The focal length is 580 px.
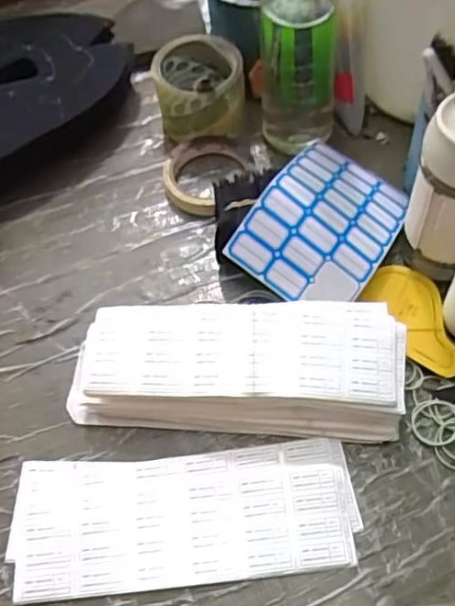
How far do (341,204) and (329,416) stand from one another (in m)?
0.205

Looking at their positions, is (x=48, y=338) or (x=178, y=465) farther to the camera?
(x=48, y=338)

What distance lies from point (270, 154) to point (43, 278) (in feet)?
0.911

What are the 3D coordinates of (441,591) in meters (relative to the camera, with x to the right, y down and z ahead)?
(0.164, 0.222, 0.399)

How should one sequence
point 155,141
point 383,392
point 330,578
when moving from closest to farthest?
point 330,578
point 383,392
point 155,141

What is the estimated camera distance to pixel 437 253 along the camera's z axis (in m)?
0.528

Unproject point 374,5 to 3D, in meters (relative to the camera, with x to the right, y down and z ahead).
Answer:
(0.142, -0.266, 0.611)

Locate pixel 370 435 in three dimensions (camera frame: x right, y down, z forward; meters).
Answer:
(0.122, 0.115, 0.472)

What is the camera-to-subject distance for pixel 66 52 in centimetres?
71.1

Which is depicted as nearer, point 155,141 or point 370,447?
point 370,447

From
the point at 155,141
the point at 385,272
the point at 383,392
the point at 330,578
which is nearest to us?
the point at 330,578

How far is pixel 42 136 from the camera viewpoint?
2.137 feet

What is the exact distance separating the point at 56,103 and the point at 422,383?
457 millimetres

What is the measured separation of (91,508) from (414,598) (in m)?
0.264

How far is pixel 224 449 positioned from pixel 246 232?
0.632 feet

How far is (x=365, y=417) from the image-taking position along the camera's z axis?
46.8cm

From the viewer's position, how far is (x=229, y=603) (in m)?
0.410

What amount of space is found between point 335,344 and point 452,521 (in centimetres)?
17.3

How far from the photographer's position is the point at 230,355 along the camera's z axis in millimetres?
483

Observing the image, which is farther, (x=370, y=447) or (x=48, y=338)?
(x=48, y=338)

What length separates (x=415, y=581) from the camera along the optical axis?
1.331 feet

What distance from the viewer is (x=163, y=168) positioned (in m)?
0.658

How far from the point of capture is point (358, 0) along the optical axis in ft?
2.000
